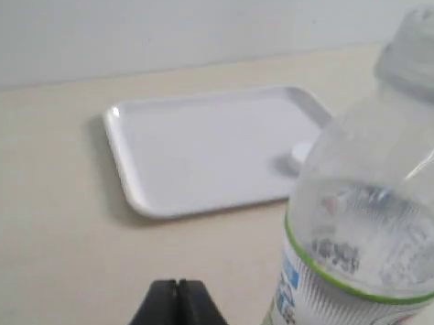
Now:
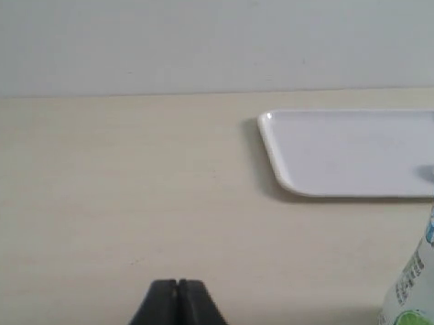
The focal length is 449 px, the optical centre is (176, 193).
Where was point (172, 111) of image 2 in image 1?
[1, 117]
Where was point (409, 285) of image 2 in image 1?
out of view
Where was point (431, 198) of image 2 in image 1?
[289, 196]
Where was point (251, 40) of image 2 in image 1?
[84, 24]
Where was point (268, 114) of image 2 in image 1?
[115, 110]
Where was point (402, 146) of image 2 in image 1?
[257, 135]
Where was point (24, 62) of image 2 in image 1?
out of view
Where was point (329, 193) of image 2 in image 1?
[185, 208]
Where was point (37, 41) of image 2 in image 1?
out of view
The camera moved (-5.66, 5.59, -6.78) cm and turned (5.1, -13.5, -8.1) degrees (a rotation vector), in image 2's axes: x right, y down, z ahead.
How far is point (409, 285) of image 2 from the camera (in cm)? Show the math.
In image 1: out of view, so can't triangulate
Depth ≈ 27.8 cm
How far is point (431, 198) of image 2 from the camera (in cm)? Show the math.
In image 1: (289, 196)
Lens distortion: small
With the camera's turn undone = (289, 196) rotated by (-5.1, 13.5, 8.1) degrees = (407, 264)
Parallax in y = 264 - 198 = 66 px
Pixels from centre = 264 - 193 = 71 px
Depth = (focal length × move down - pixels from centre × move ahead) / parallax = (449 × 5.59 - 71 × (-6.78)) / 66 = (2509.91 - (-481.38)) / 66 = 2991.29 / 66 = 45.3 cm
